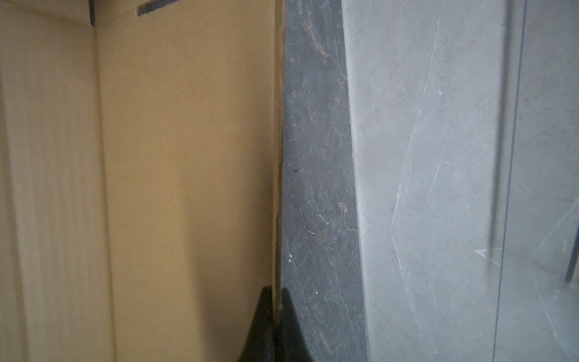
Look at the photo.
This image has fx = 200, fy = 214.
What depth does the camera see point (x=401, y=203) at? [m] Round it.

about 0.42 metres

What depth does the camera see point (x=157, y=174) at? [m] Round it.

about 0.14 metres

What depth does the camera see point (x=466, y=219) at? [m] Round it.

about 0.34 metres

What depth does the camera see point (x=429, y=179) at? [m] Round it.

about 0.37 metres

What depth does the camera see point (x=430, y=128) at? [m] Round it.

about 0.35 metres

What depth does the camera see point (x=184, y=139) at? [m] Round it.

about 0.13 metres

